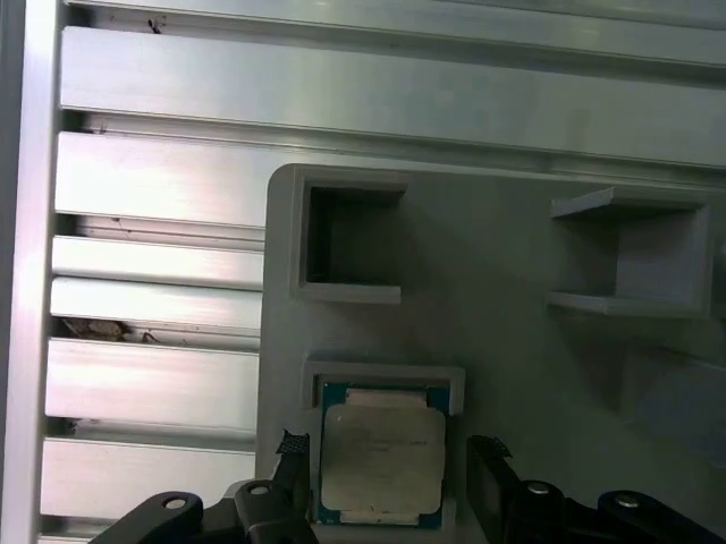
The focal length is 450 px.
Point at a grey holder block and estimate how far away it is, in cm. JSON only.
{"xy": [649, 232], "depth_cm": 15.3}
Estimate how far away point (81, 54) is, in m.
0.17
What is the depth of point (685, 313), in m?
0.13
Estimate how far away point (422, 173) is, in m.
0.17
